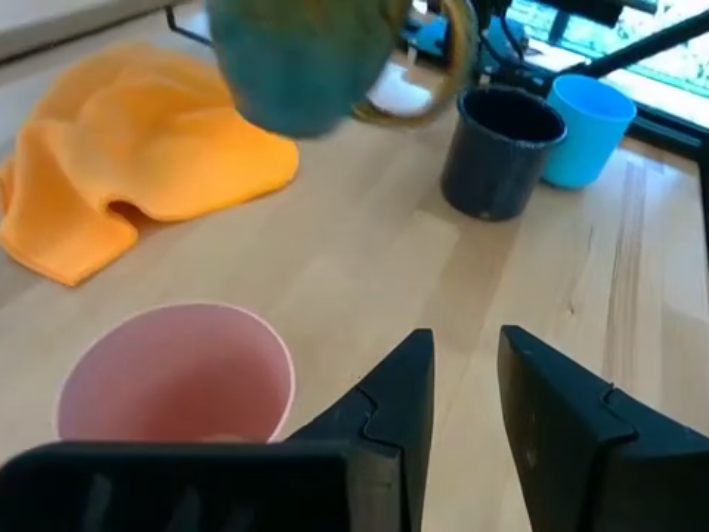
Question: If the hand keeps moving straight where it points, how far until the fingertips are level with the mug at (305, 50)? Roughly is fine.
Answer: 0.14 meters.

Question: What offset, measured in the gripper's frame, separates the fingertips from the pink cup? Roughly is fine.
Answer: Left by 0.12 meters, down by 0.07 meters, forward by 0.10 meters.

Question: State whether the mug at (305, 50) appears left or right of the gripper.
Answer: Left.

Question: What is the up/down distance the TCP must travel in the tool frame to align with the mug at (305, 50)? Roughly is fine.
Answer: Up by 0.08 meters.

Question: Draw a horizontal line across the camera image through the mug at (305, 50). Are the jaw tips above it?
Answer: No.

